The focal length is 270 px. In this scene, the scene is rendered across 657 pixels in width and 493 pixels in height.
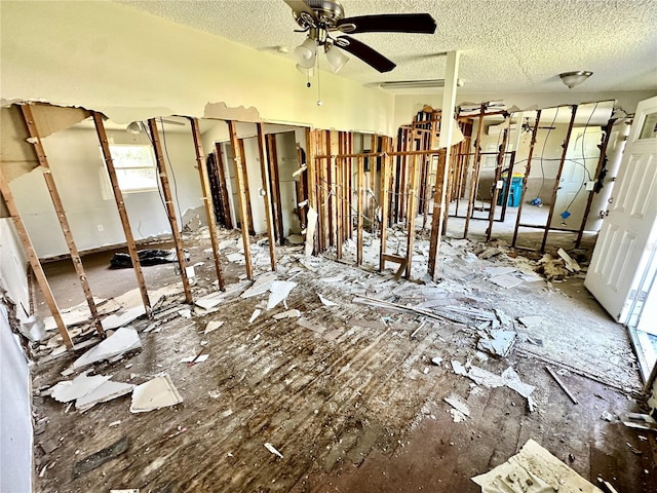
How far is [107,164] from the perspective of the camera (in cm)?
246

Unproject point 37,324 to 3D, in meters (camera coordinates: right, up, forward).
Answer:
(-2.89, -0.77, 2.72)

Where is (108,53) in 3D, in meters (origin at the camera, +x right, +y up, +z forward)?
(-1.76, 1.54, 2.20)

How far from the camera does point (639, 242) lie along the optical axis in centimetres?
255

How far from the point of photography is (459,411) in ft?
6.09

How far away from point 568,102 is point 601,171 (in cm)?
126

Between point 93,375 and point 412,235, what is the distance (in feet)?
11.6

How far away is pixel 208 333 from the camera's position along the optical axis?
2.76 meters

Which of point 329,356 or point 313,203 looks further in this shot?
point 313,203

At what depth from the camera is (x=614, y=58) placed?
9.47 feet

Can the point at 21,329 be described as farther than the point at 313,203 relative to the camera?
No

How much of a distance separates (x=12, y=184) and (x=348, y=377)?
6.50m

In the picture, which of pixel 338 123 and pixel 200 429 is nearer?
pixel 200 429

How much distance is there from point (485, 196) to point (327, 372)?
10218 millimetres

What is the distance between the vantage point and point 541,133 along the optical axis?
940 centimetres

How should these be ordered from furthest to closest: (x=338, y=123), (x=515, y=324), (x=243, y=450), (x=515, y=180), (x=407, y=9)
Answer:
(x=515, y=180) > (x=338, y=123) > (x=515, y=324) > (x=407, y=9) > (x=243, y=450)

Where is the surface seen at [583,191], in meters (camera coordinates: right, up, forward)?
(5.09, 1.10, 5.46)

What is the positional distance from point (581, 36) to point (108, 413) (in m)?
4.86

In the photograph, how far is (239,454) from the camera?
1.62 metres

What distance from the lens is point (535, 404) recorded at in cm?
190

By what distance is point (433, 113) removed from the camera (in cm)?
637

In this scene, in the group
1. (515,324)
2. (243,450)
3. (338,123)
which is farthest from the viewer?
(338,123)

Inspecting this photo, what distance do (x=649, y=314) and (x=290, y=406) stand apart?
3376mm
